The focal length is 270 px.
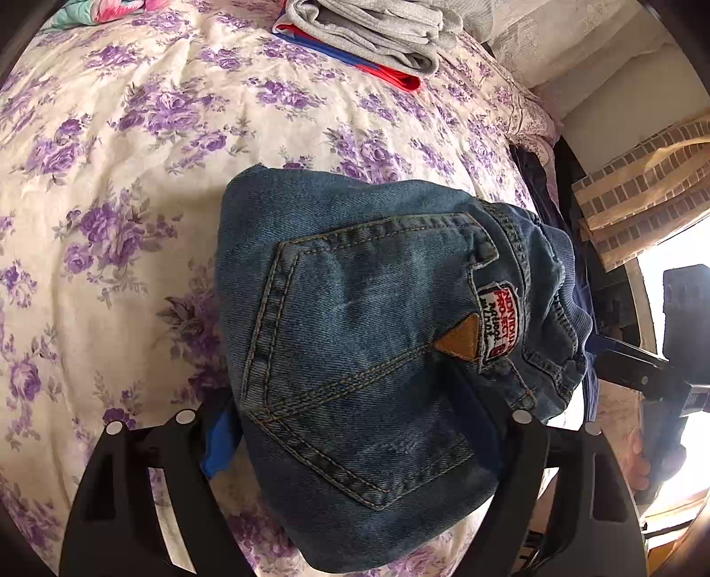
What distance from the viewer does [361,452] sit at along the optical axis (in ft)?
0.270

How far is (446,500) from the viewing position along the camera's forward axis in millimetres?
84

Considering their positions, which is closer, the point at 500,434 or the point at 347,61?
the point at 500,434

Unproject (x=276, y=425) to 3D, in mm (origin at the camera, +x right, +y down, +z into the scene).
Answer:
(-24, 43, 77)

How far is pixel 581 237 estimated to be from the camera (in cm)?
64.8

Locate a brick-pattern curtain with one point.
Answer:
[644,187]

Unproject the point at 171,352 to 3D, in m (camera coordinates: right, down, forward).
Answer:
(-0.074, 0.025, 0.092)

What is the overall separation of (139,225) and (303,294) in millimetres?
90

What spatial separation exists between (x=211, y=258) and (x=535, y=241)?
184mm

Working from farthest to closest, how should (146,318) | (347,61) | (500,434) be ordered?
(347,61)
(146,318)
(500,434)

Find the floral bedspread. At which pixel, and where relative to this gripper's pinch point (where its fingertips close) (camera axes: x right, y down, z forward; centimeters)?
(132, 187), offset (-10.9, -8.7, -3.5)

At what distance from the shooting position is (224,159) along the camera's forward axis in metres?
0.130

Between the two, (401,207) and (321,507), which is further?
(401,207)

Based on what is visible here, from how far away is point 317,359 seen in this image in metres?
0.084

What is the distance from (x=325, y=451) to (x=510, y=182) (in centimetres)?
49.2

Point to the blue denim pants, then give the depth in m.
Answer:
(368, 355), 0.092 m

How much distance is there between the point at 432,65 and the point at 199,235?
35.7cm

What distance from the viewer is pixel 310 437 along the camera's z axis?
0.078 m

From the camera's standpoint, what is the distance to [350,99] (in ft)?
0.698

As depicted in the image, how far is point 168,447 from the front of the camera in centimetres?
5.4
